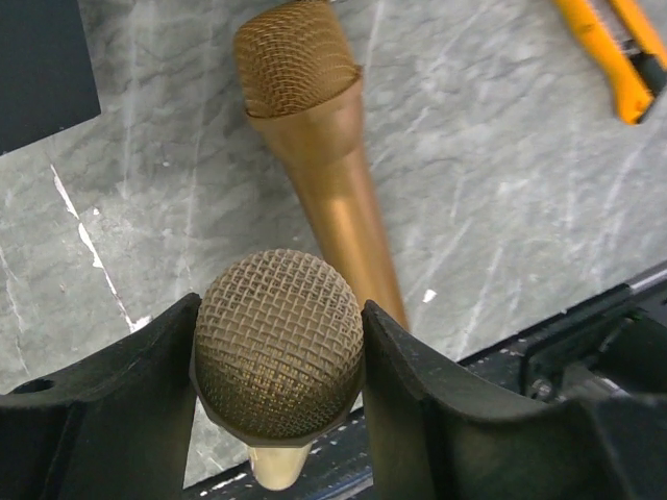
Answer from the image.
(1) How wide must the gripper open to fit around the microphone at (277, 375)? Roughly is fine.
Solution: Probably around 5 cm.
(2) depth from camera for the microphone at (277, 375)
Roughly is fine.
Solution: 11 cm, roughly.
